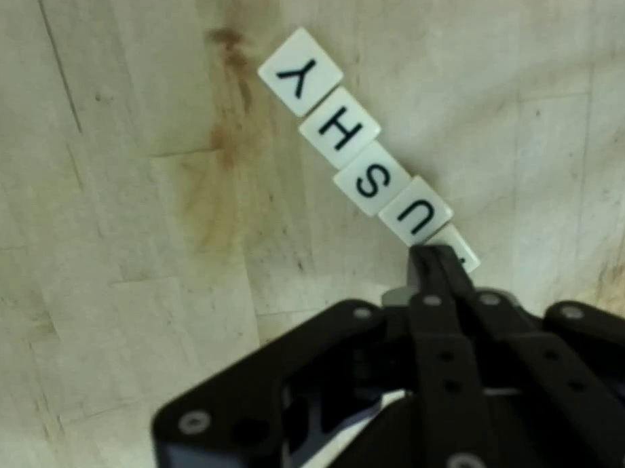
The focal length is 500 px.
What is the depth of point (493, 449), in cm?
7.2
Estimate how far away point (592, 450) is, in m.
0.073
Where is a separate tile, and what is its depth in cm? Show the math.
Pixel: (372, 179)
Endpoints: (351, 199), (394, 159)
Apparent size = √((394 - 351)² + (199 - 159)²) = 59 px
Physical size ≈ 1.9 cm
Distance = focal length · physical size / apparent size = 500 · 1.9 / 59 = 16.1 cm
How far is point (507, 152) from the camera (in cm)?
16.2
